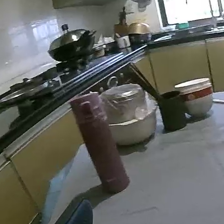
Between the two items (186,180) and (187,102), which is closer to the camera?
(186,180)

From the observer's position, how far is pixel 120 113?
69.7 cm

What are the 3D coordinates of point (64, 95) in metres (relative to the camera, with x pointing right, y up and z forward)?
(-0.178, 0.061, 0.922)

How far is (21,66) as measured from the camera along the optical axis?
147.7 cm

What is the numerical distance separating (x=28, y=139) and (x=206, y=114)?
576mm

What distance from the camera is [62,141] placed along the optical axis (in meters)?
0.89

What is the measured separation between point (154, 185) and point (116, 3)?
2163mm

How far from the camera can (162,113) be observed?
29.44 inches

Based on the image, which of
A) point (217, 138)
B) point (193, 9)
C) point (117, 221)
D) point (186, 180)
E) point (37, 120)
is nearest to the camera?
point (117, 221)

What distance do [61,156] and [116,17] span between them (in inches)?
72.59

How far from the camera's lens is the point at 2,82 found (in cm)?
133.6

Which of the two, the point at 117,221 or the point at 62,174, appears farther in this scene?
the point at 62,174

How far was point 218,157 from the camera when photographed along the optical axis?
53.1 centimetres

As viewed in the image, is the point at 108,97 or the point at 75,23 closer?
the point at 108,97

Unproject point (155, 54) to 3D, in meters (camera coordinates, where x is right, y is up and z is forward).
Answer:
(0.308, 0.429, 1.816)

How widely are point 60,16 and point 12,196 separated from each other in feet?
5.10

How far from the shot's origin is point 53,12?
1765 millimetres

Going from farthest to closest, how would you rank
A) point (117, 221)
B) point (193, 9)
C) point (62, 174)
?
point (193, 9), point (62, 174), point (117, 221)

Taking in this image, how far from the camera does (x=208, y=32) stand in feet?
5.36

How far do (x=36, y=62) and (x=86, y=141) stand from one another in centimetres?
123.7

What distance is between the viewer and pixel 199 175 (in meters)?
0.50

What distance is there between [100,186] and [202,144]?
28.3 cm

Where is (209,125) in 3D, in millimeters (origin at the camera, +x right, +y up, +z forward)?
(284, -40, 693)
